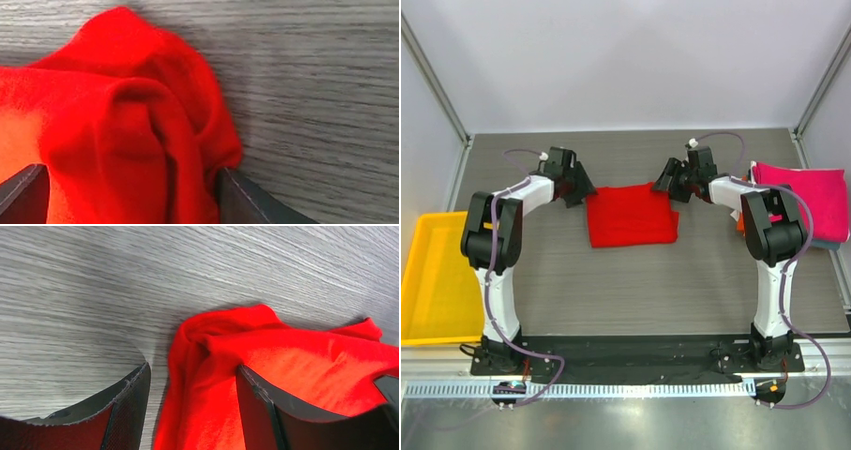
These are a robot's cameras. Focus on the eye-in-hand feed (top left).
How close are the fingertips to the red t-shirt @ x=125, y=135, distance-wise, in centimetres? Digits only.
2.0
